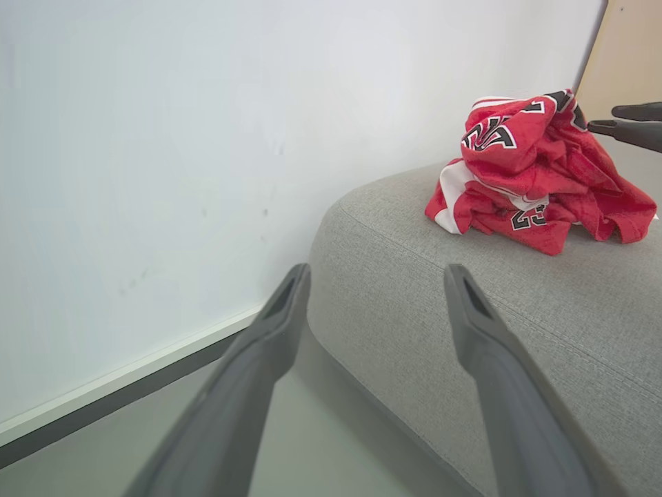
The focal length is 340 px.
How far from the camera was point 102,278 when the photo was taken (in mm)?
441

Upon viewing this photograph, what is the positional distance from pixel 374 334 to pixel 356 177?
35.0 cm

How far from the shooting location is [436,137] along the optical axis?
29.92 inches

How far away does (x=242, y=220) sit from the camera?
0.534 m

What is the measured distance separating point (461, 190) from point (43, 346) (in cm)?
52.5

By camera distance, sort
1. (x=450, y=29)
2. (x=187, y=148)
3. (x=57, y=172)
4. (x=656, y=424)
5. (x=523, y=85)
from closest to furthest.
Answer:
1. (x=656, y=424)
2. (x=57, y=172)
3. (x=187, y=148)
4. (x=450, y=29)
5. (x=523, y=85)

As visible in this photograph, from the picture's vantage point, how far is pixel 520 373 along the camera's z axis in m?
0.072

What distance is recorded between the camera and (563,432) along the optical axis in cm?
5.8

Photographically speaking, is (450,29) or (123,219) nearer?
(123,219)

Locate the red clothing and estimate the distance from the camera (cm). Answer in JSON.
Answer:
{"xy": [532, 179], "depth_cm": 29.0}

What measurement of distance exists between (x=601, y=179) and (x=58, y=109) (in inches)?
21.40

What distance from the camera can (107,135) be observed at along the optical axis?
0.385 m

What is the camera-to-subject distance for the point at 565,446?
0.056m

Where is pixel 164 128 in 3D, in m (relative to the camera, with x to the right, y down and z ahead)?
(-0.191, -0.139, 0.415)

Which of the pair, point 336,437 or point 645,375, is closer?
point 645,375

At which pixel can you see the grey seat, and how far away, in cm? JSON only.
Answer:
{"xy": [622, 332], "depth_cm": 24.9}

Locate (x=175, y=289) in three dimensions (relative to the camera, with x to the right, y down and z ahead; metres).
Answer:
(-0.223, 0.060, 0.511)

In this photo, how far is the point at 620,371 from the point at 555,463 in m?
0.273

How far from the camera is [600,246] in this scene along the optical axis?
0.325 m
